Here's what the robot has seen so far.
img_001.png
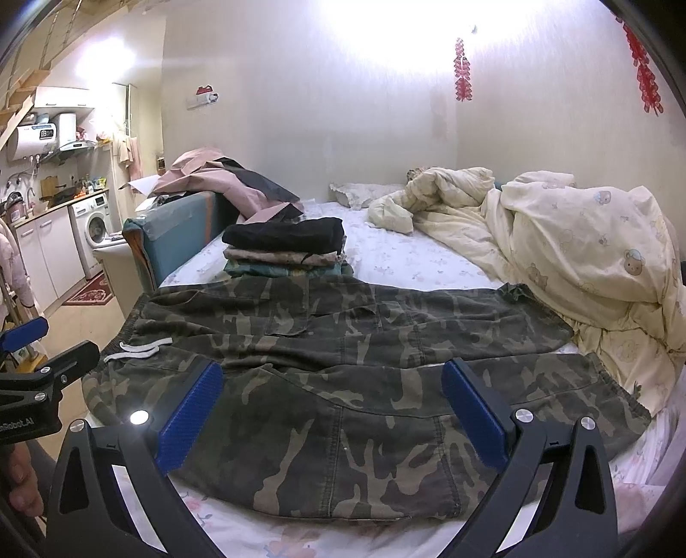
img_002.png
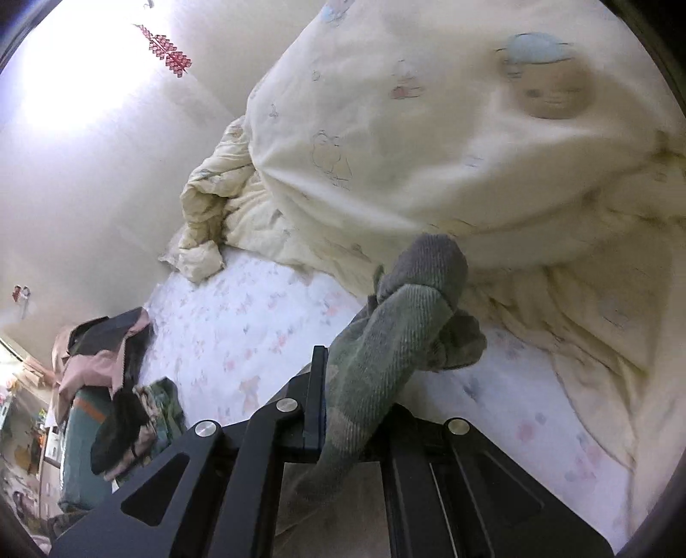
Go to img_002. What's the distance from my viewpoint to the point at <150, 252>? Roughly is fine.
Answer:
127 cm.
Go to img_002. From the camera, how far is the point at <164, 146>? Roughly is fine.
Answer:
114 cm.
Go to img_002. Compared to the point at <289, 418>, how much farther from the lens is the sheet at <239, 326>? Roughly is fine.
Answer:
42 cm.
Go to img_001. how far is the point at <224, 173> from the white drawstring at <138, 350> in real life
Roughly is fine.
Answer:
91 cm.
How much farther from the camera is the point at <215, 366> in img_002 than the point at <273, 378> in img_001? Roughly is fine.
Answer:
12 cm.
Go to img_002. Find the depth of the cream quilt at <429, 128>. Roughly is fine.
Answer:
13 cm.
